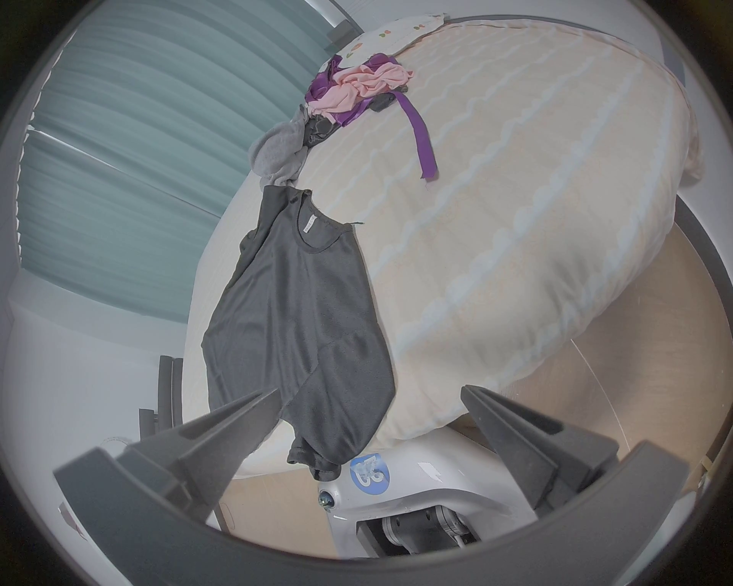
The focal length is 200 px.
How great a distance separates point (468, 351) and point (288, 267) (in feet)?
0.919

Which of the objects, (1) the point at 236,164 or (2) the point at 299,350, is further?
(1) the point at 236,164

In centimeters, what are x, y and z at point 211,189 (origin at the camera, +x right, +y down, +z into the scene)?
(-122.3, -82.2, 119.8)

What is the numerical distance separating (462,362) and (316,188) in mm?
363

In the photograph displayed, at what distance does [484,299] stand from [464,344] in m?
0.037

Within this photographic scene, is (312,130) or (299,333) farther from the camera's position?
(312,130)

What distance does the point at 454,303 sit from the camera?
0.148 metres

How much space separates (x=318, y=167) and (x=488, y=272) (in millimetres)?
393

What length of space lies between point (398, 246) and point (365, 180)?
0.136 m

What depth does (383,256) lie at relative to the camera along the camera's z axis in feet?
0.664

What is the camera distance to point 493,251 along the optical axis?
0.139 metres

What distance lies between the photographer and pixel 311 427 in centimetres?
18.0

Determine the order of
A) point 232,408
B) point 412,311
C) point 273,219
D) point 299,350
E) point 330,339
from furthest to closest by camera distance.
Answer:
point 273,219, point 299,350, point 330,339, point 412,311, point 232,408

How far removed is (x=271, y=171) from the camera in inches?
14.91

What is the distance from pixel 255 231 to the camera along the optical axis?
424 mm

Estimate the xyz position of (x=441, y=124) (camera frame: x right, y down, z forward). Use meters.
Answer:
(0.101, -0.226, 0.203)

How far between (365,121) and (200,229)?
5.924 feet

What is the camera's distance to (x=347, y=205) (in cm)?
26.4

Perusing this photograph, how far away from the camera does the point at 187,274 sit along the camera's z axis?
159.3 centimetres

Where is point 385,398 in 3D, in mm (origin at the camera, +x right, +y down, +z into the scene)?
(17, 90, 157)

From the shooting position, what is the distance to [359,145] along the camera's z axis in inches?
11.91

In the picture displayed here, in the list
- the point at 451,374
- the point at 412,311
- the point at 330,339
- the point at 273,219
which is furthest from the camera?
the point at 273,219
